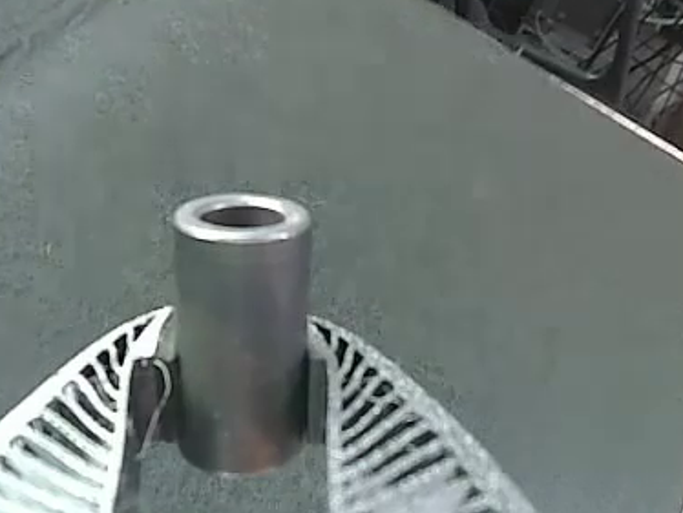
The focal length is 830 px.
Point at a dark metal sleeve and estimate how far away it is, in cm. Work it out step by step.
Pixel: (241, 245)
Endpoints: (241, 194), (241, 471)
Span in pixels = 471 - 194 = 277 px
Physical span ~ 4.1 cm
Distance = focal length * physical span / span in pixels = 830 * 4.1 / 277 = 12.3 cm
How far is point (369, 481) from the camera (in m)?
0.096
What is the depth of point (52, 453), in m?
0.098
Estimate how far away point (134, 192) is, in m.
0.315
